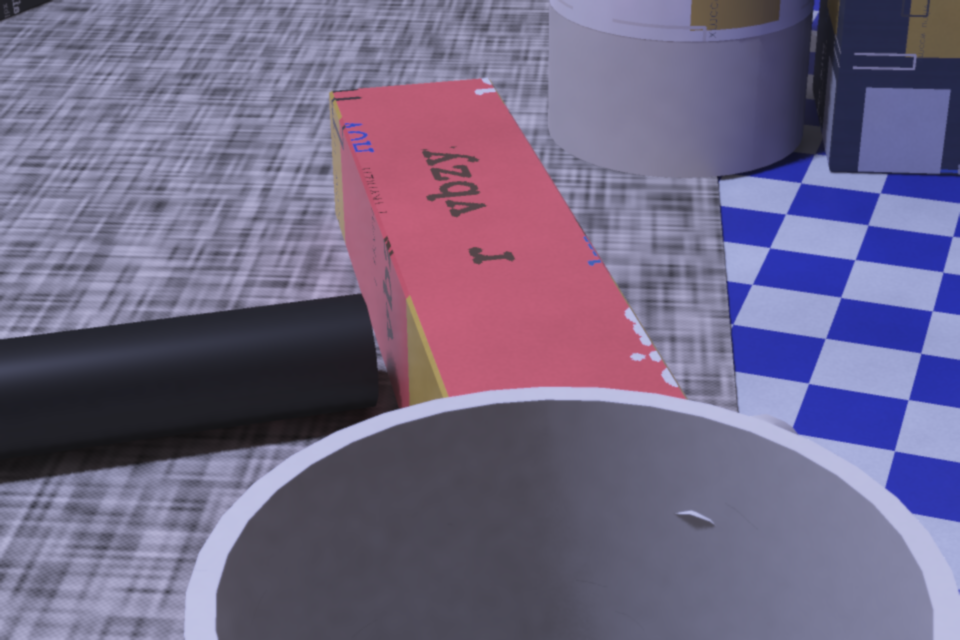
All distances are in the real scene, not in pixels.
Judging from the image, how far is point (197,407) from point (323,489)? 16.3 centimeters
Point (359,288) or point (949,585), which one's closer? Point (949,585)
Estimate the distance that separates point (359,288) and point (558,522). 22.0 centimeters
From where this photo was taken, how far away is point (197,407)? 35.3 centimeters
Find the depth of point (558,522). 21.2 centimeters
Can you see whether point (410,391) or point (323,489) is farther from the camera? Point (410,391)
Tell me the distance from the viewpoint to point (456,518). 20.9 centimeters
